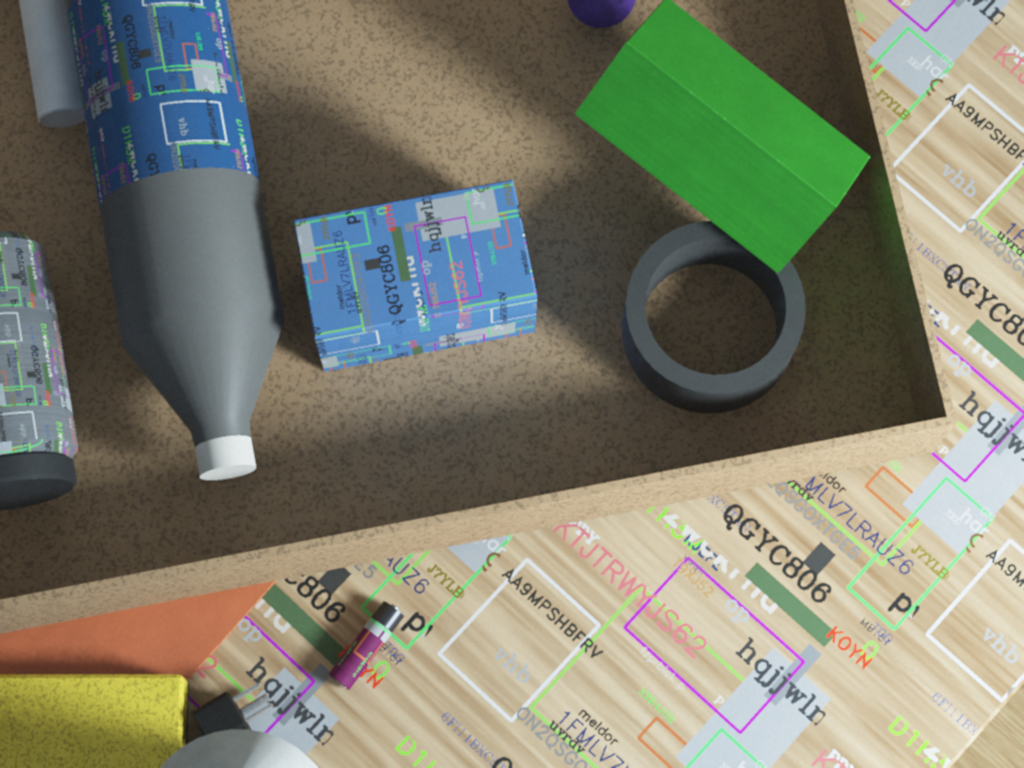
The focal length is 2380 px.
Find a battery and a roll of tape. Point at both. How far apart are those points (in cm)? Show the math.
Battery: at (366, 645), depth ~ 128.0 cm
Roll of tape: at (682, 379), depth ~ 127.5 cm
Gap across the image ~ 22.2 cm
Depth gap = 128.0 - 127.5 = 0.5 cm
Straight-line distance = sqrt(gap across the image**2 + depth gap**2) = sqrt(22.2**2 + 0.5**2) = 22.2 cm
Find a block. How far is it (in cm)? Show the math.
Pixel: (722, 135)
Edge pixels: (618, 53), (826, 216)
Span in pixels = sqrt((826 - 618)**2 + (216 - 53)**2) = 264 px
Real span ~ 13.8 cm
Distance = focal length * real span / span in pixels = 2380 * 13.8 / 264 = 124.4 cm
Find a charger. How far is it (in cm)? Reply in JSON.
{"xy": [228, 712], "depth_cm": 125.4}
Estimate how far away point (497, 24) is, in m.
1.373
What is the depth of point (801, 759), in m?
1.282
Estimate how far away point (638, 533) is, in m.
1.310
